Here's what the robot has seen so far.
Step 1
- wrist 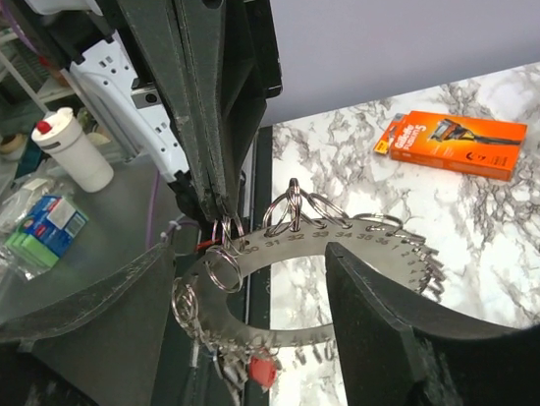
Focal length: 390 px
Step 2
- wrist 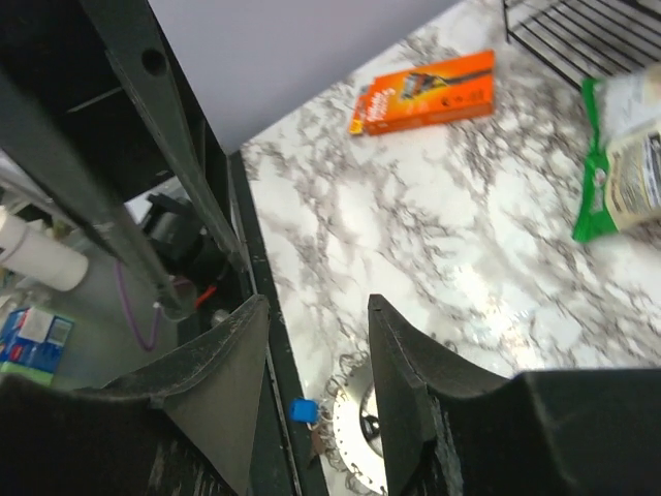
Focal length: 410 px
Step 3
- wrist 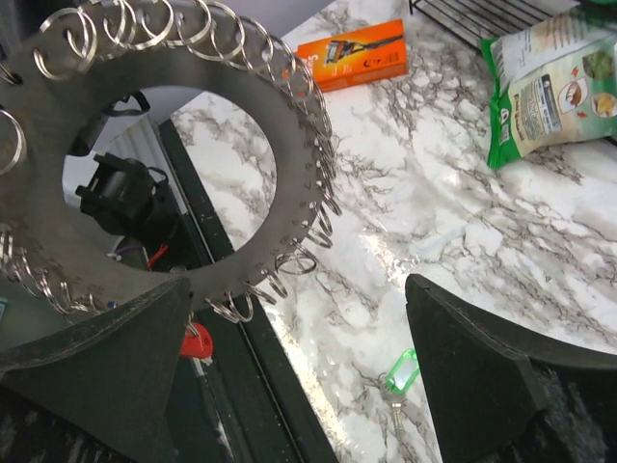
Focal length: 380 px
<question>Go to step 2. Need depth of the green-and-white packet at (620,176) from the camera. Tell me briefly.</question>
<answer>13.7 inches or so.</answer>
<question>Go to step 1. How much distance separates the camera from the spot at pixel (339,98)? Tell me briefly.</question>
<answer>Roughly 31.3 inches.</answer>
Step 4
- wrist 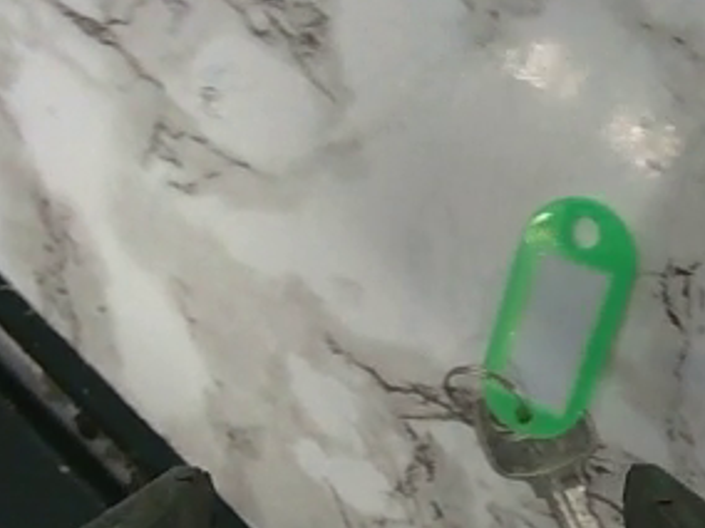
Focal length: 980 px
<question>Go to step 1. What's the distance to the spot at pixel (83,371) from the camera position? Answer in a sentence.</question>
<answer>It's about 2.9 inches away.</answer>
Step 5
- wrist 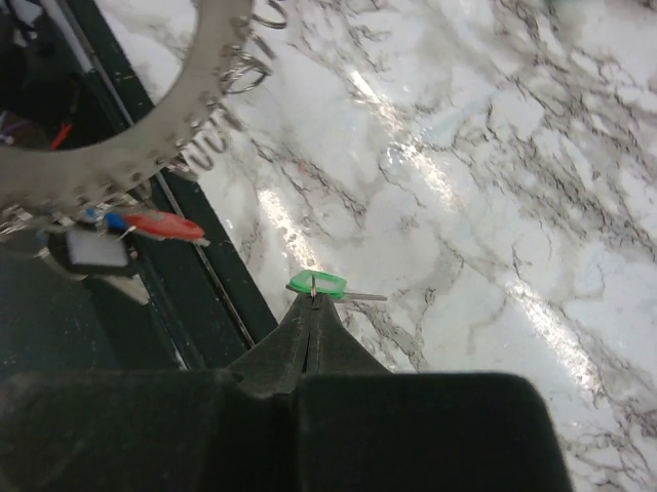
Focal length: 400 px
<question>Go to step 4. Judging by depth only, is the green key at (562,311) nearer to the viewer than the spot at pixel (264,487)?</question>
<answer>yes</answer>
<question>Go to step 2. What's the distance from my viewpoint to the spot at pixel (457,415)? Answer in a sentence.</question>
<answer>The camera is 1.8 inches from the spot at pixel (457,415).</answer>
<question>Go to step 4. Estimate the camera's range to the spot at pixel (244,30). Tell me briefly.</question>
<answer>Estimated at 8.2 inches.</answer>
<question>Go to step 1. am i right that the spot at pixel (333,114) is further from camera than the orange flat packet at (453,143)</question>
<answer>yes</answer>
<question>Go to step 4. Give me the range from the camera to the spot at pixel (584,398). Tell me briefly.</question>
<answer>Depth: 7.3 inches.</answer>
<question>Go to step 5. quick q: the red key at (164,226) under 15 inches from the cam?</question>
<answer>yes</answer>
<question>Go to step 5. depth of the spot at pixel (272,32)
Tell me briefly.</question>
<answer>Looks like 14.5 inches.</answer>
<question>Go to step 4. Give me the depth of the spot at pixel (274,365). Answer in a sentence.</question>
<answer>I'd say 9.0 inches.</answer>
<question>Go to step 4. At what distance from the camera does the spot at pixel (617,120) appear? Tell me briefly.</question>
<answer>About 6.7 inches.</answer>
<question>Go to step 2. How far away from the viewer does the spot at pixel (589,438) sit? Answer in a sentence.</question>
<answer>Its depth is about 1.2 inches.</answer>
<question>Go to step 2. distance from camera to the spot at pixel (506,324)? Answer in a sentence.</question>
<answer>That's 15.2 inches.</answer>
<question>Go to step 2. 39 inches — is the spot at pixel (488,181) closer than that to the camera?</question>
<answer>yes</answer>
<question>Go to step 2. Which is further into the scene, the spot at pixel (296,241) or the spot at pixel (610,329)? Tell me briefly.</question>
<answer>Farther: the spot at pixel (296,241)</answer>
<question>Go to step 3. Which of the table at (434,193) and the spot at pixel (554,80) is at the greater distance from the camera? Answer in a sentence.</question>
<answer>I think the table at (434,193).</answer>
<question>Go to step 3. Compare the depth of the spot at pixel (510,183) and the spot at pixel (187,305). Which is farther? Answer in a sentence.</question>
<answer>The spot at pixel (510,183) is further away.</answer>
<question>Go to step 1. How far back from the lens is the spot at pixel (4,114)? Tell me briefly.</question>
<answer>Looks like 107.6 inches.</answer>
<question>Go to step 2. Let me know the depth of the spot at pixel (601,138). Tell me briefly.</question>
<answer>Roughly 14.9 inches.</answer>
